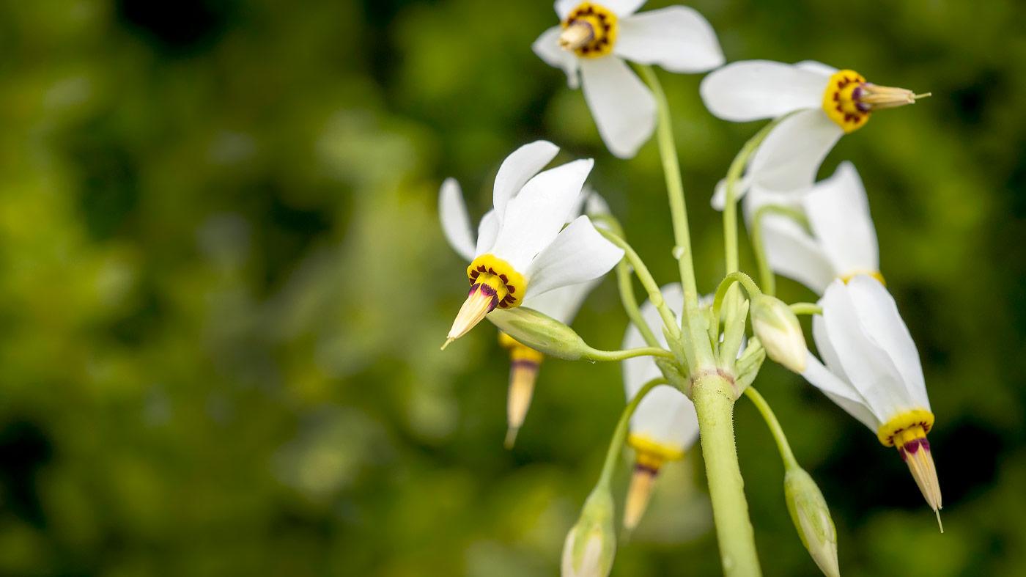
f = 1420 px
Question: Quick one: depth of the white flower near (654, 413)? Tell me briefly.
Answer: Maybe 4.5 in.

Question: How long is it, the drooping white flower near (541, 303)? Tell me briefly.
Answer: I'd put the drooping white flower near (541, 303) at 0.8 in.

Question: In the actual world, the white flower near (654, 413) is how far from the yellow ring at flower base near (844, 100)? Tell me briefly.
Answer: They're about 1.1 in apart.

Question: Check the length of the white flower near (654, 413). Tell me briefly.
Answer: I make the white flower near (654, 413) about 0.8 in.

